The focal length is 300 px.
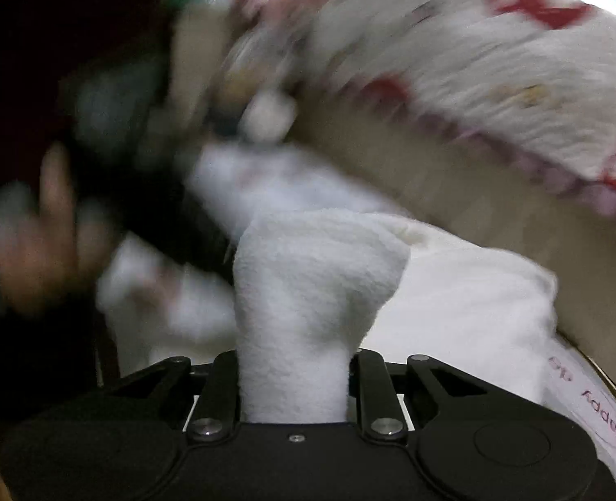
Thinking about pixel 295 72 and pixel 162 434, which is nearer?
pixel 162 434

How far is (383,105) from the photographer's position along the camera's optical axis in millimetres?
589

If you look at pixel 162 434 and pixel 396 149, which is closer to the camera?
pixel 162 434

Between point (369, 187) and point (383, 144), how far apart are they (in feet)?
0.33

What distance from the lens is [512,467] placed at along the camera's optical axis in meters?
0.04

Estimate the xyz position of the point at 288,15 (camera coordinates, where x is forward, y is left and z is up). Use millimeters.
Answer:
(671, 44, 655)

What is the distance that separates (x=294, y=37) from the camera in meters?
0.71

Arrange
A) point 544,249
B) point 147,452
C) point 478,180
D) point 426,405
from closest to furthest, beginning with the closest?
point 147,452
point 426,405
point 544,249
point 478,180

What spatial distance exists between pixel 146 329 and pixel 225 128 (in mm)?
606

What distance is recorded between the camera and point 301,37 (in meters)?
0.71

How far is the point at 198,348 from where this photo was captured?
0.847 feet

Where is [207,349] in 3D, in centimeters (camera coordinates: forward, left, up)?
(25.9, 9.1, -8.9)

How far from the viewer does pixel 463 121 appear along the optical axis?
0.45 m

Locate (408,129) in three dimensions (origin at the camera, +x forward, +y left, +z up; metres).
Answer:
(0.558, -0.202, 0.242)

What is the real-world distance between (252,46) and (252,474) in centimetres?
86.3

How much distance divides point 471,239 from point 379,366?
1.653 feet

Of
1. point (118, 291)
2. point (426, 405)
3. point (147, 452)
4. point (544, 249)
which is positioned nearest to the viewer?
point (147, 452)

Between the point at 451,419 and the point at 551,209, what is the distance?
0.48 metres

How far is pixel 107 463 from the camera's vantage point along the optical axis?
0.04 m

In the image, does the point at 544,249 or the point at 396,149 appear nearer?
the point at 544,249

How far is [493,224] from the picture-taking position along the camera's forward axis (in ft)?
1.52

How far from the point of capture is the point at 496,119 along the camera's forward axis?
399mm

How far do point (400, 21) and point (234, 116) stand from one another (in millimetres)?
455
